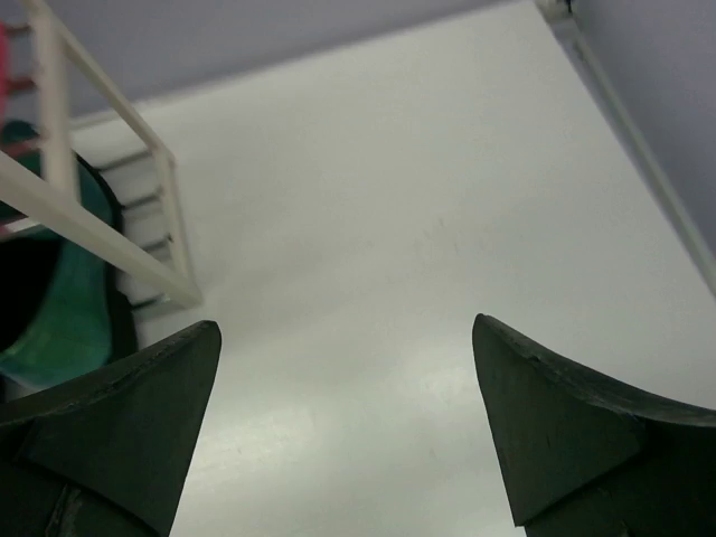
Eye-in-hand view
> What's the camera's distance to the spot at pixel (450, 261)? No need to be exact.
The photo places the spot at pixel (450, 261) at a depth of 43 cm.
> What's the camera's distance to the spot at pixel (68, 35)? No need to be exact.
The photo places the spot at pixel (68, 35) at a depth of 33 cm.
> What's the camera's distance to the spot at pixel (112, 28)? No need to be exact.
The photo places the spot at pixel (112, 28) at a depth of 46 cm.
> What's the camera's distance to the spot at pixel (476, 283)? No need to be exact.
The photo places the spot at pixel (476, 283) at a depth of 42 cm.
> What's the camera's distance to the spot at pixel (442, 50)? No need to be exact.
The photo places the spot at pixel (442, 50) at a depth of 52 cm.
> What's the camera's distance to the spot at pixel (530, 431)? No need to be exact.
The photo places the spot at pixel (530, 431) at a depth of 10 cm.
